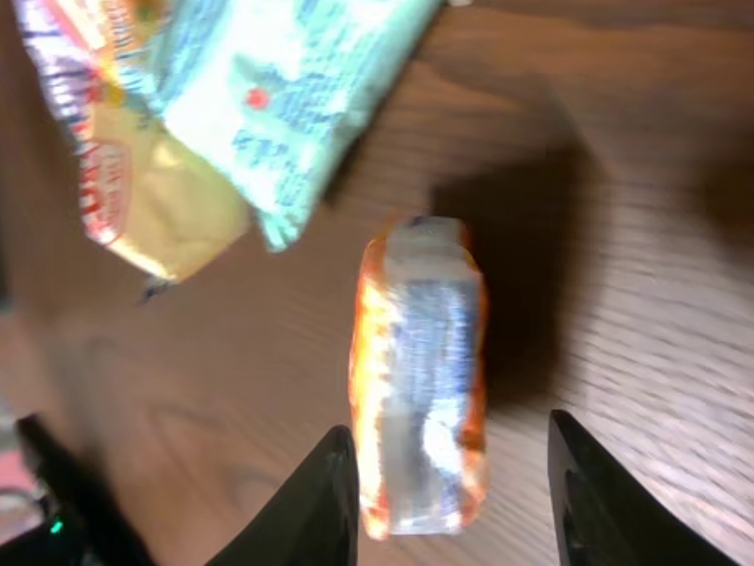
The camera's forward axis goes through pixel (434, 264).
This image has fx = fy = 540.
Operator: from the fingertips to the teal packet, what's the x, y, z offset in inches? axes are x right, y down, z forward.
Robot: (-1.7, -3.7, 2.1)
